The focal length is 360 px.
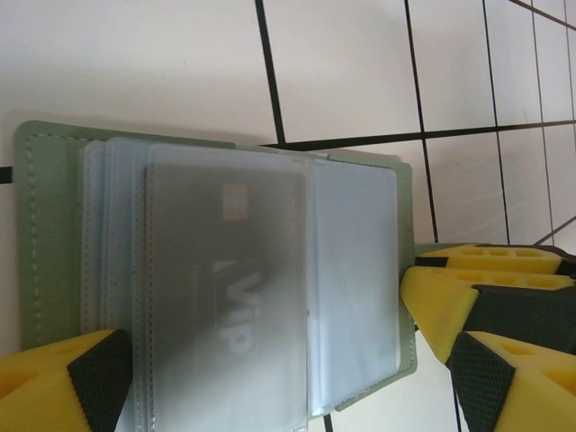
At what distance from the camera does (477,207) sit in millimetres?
234

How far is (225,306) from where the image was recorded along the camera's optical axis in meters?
0.11

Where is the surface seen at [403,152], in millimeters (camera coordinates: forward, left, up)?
(184, -61, 34)

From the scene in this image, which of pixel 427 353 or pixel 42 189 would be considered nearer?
pixel 42 189

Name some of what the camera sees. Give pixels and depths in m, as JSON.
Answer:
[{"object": "grey credit card", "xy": [225, 297], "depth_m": 0.111}]

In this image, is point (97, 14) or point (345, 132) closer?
point (97, 14)

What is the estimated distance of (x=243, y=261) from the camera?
0.12 m

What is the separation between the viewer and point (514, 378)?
0.07 m

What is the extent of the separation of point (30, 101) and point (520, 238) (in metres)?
0.32

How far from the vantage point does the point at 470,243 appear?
226mm

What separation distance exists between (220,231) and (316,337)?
57 millimetres

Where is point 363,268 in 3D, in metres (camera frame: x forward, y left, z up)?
(0.153, -0.033, -0.022)

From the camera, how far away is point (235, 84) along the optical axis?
0.406 feet

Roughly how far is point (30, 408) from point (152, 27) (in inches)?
3.98

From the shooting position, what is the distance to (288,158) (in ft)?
0.42

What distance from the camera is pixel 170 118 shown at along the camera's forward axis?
0.11 m

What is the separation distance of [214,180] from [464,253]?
0.441ft

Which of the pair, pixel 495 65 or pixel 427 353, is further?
pixel 495 65
